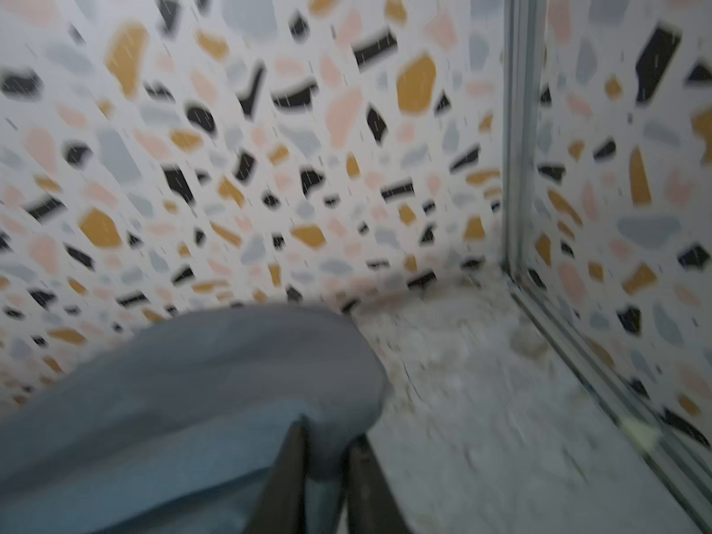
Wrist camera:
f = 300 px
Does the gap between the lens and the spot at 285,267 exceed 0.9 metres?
Nope.
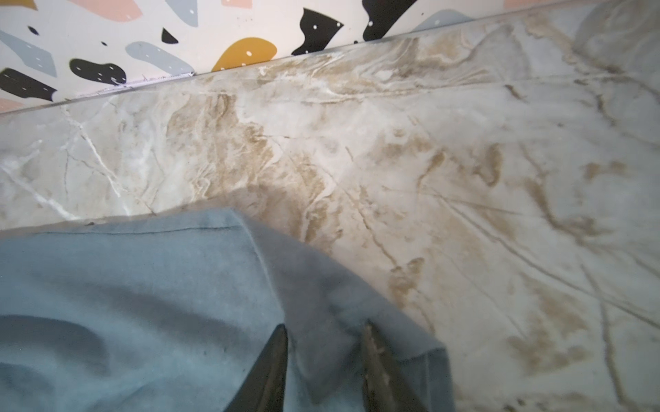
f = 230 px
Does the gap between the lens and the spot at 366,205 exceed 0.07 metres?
Yep.
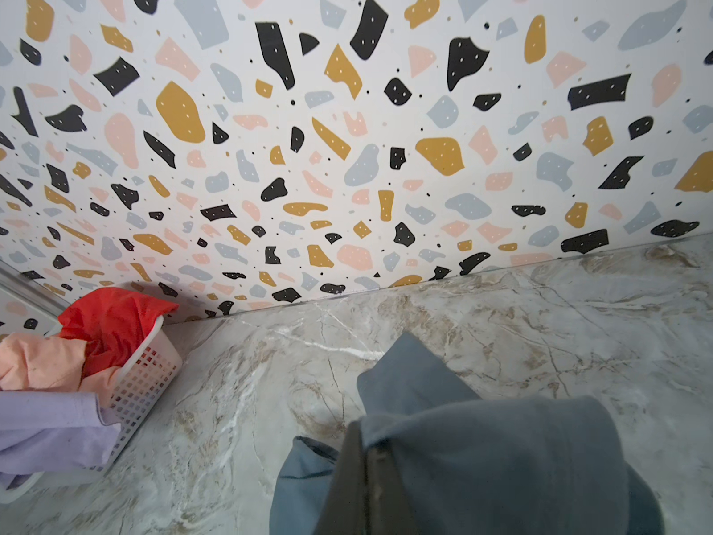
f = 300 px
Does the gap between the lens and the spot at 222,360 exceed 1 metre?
Nope.
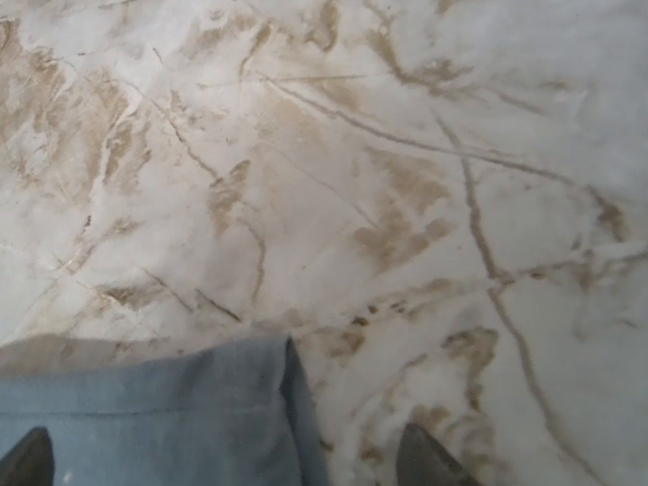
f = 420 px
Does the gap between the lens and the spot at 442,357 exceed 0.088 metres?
Yep.
